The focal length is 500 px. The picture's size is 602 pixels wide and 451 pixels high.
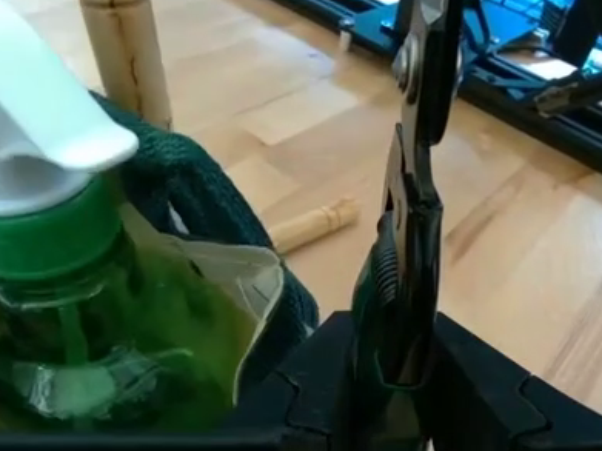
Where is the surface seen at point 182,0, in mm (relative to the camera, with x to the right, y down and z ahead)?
(-123, -235, 540)

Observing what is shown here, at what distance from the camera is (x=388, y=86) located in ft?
1.500

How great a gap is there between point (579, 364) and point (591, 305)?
0.049m

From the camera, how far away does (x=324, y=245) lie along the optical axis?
306mm

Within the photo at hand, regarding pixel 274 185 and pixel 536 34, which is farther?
pixel 536 34

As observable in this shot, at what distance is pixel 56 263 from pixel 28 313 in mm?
20

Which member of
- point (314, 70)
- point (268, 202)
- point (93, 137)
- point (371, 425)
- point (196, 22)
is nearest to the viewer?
point (371, 425)

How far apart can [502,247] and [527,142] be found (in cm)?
14.1

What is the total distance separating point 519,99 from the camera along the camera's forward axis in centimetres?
41.9

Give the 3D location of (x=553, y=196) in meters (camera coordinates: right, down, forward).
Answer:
(0.193, -0.022, 0.368)

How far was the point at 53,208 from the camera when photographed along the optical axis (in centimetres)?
13.9

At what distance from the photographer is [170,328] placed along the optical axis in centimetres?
17.6

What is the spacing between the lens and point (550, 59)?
540mm

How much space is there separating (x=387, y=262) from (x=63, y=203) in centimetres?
9.4

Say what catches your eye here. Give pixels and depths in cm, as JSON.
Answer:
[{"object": "pruning shears", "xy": [411, 196], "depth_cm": 8.5}]

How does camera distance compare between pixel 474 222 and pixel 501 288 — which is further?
pixel 474 222

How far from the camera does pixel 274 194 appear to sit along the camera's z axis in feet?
1.103

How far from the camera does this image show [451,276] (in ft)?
0.983
